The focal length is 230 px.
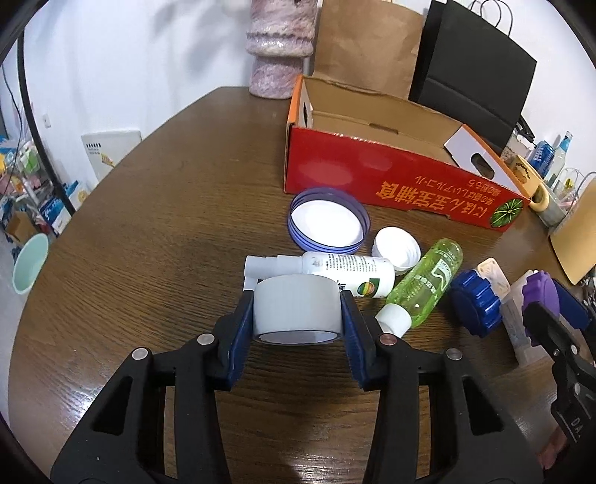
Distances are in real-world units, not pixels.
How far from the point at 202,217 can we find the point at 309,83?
0.28 metres

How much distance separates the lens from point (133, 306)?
125 millimetres

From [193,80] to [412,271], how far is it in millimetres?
634

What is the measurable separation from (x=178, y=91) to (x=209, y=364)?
67.3cm

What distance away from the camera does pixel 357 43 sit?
31.1cm

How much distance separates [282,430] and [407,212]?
0.730 feet

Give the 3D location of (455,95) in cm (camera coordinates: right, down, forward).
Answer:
(30.5, -26.9, 29.8)

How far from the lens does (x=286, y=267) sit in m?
0.14

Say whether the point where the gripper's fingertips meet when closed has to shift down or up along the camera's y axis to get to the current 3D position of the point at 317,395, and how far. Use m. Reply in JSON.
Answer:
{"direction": "down", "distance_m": 0.058}

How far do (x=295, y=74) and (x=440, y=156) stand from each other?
1.025 feet

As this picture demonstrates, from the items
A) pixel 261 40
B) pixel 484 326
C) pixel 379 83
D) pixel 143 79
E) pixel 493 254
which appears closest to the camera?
pixel 484 326

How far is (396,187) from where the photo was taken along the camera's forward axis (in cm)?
19.5

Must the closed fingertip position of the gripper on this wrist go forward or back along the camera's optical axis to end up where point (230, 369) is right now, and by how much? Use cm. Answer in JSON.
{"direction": "back", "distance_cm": 6.6}

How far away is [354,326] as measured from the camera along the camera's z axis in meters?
0.09

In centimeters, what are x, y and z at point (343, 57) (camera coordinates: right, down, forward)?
(9.1, -34.7, 34.0)

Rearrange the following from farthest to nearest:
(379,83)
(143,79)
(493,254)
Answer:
(143,79), (379,83), (493,254)

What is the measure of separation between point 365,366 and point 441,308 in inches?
5.06

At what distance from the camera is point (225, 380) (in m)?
0.06

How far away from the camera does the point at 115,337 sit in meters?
0.11

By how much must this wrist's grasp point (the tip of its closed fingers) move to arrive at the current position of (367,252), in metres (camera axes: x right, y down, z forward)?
(0.057, -0.022, 0.050)

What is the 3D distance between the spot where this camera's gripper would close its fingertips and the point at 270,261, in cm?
2.6

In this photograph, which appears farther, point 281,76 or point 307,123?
point 281,76

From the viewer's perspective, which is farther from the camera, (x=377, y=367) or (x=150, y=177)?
(x=150, y=177)

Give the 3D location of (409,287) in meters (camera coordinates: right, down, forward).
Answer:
(0.071, 0.033, 0.131)

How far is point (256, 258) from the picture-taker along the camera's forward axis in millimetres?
140

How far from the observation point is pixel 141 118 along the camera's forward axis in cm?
54.6

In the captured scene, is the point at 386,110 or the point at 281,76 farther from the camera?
the point at 281,76
